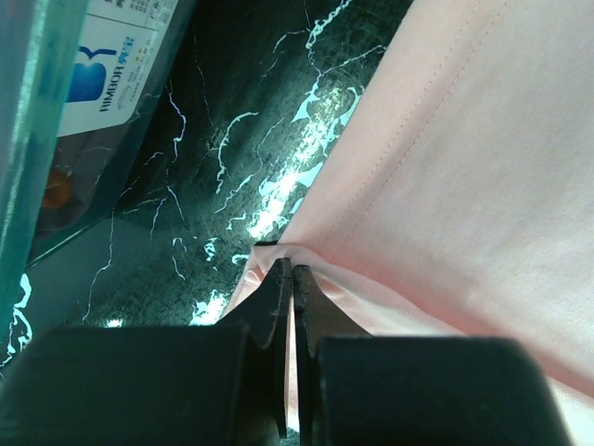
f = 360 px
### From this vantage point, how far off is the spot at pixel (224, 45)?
Roughly 139 mm

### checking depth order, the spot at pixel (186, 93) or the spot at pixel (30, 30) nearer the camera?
The spot at pixel (30, 30)

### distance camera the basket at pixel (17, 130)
Roughly 73 mm

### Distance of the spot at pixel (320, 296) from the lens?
Roughly 105 mm

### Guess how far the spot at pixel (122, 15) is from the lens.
Roughly 93 mm

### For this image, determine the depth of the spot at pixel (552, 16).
Roughly 105 mm

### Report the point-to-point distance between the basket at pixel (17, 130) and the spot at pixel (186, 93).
Roughly 86 mm

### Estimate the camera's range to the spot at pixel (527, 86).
Roughly 112 mm

